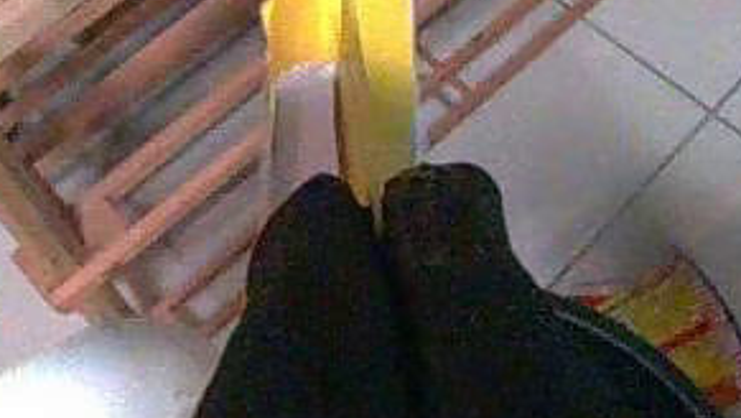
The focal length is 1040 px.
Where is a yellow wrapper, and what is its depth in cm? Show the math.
Position in the image: (337, 57)
Edges: (268, 76), (416, 69)
Span in the image = √((416 - 268)² + (76 - 69)²) = 148 px
Physical span ≈ 1.9 cm
Distance from the camera = focal length × physical span / span in the image = 1040 × 1.9 / 148 = 13.4 cm
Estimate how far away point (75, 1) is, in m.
0.311
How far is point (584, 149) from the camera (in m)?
0.780
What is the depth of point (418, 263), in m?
0.084
